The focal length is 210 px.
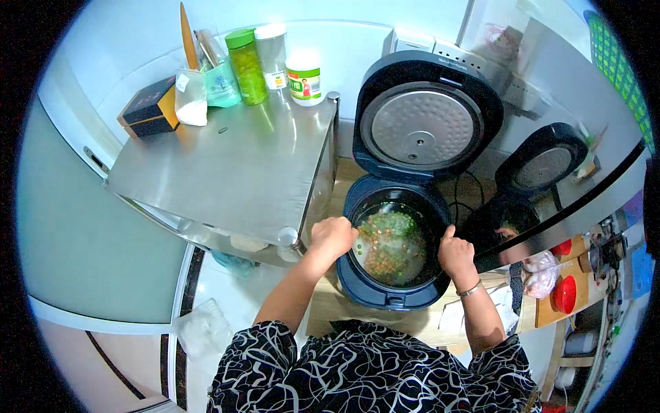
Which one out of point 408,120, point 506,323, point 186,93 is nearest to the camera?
point 408,120

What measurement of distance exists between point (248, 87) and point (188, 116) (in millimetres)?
192

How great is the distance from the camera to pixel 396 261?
0.51 metres

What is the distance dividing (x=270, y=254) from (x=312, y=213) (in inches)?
13.14

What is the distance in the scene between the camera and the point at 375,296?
38.3 centimetres

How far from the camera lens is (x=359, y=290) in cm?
38.8

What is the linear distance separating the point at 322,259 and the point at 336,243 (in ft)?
0.13

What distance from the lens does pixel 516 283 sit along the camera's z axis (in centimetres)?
57.9

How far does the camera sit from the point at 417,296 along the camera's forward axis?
0.38 metres

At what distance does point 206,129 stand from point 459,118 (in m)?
0.59

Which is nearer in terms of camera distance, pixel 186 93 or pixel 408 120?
pixel 408 120

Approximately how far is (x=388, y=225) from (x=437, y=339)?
0.40 m

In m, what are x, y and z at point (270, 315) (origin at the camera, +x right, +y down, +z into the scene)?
(-0.110, 0.171, 0.289)

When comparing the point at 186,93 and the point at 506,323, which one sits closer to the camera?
the point at 186,93

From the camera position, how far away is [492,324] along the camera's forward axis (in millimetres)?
259

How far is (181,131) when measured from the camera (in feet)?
1.47

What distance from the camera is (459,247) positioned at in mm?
357

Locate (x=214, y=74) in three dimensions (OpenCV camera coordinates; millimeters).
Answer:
(-311, -331, 377)

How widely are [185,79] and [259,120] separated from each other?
252mm

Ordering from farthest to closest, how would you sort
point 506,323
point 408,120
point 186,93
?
1. point 506,323
2. point 186,93
3. point 408,120

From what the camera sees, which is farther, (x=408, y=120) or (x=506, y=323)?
(x=506, y=323)

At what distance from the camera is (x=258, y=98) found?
460 millimetres

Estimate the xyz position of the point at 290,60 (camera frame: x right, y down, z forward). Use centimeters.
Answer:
(-11.0, -32.5, 37.7)
